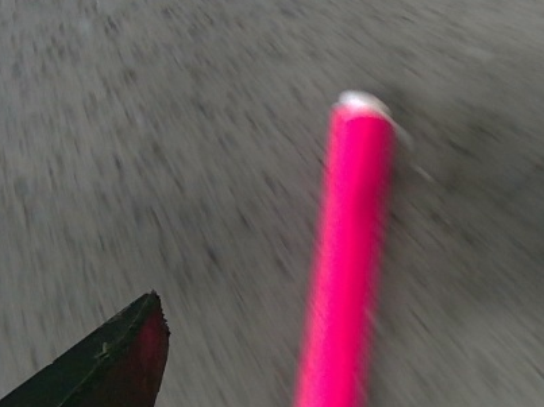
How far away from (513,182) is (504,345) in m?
0.044

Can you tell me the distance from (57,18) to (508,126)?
0.147 meters

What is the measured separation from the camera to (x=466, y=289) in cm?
15.8

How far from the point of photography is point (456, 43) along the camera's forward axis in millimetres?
172

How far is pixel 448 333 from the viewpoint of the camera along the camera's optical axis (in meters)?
0.157

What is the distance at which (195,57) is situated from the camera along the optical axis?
19.0 centimetres

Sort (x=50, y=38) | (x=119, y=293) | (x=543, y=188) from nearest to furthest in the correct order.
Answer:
1. (x=543, y=188)
2. (x=119, y=293)
3. (x=50, y=38)

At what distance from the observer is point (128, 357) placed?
0.292 feet

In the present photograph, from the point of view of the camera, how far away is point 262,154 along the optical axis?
0.179 meters

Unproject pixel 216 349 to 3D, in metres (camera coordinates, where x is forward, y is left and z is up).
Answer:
(0.170, 0.014, -0.040)

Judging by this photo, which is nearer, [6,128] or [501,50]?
[501,50]

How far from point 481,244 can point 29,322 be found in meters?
0.130

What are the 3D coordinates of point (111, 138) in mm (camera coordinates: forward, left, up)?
(191, 48, 20)

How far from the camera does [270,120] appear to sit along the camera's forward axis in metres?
0.180

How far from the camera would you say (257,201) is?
176mm

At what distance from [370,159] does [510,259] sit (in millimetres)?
47

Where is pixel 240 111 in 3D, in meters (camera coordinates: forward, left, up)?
(0.183, 0.009, 0.028)

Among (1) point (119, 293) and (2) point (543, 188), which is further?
(1) point (119, 293)

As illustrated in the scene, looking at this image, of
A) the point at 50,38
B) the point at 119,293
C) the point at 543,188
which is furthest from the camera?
the point at 50,38

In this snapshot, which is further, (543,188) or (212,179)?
(212,179)

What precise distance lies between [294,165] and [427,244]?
44 millimetres

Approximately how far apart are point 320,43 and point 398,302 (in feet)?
0.263

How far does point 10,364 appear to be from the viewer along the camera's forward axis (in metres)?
0.183
